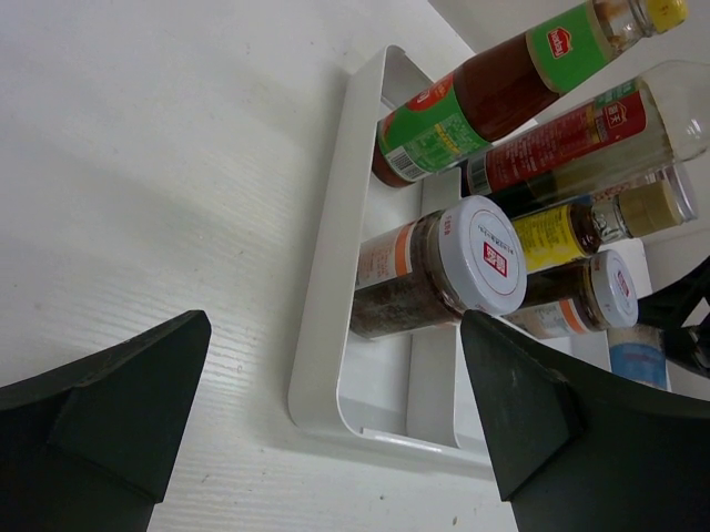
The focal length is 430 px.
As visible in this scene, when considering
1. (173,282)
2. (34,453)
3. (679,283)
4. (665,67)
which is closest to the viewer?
(34,453)

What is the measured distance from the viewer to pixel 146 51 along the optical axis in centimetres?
22.5

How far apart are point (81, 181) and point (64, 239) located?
0.028 meters

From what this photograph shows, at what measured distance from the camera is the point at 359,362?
266 millimetres

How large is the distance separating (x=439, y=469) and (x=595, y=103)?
26.6cm

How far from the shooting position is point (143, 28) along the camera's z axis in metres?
0.228

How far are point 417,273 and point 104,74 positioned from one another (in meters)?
0.180

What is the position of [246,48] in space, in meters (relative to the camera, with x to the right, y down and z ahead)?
(-0.064, -0.142, 0.273)

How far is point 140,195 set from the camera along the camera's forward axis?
0.204 m

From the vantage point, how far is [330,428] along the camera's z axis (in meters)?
0.204

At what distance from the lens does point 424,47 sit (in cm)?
43.1

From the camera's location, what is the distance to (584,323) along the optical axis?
1.100 ft

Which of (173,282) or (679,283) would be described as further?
(679,283)

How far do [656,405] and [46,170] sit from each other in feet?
0.715

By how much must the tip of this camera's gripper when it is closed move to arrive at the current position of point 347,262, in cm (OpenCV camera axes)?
(0.5, -2.2, 8.2)

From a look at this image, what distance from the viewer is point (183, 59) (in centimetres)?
23.9

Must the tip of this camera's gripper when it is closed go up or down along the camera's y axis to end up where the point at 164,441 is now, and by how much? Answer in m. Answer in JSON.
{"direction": "down", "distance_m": 0.029}

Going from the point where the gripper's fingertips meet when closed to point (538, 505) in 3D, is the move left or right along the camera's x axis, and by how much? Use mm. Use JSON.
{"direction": "right", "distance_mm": 45}

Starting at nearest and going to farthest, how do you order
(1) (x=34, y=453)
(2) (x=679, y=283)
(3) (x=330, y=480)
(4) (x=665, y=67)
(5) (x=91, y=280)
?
1. (1) (x=34, y=453)
2. (5) (x=91, y=280)
3. (3) (x=330, y=480)
4. (4) (x=665, y=67)
5. (2) (x=679, y=283)

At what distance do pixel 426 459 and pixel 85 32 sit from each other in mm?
306

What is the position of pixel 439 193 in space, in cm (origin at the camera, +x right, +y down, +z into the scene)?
(7.3, -6.2, 34.0)

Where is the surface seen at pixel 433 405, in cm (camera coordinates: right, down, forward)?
(5.3, 8.2, 26.5)

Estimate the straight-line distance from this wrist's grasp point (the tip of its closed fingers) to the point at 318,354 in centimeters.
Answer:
7.4

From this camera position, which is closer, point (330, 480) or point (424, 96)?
point (330, 480)

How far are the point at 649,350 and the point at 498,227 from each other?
393mm

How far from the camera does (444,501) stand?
11.21 inches

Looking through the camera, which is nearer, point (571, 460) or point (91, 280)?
point (571, 460)
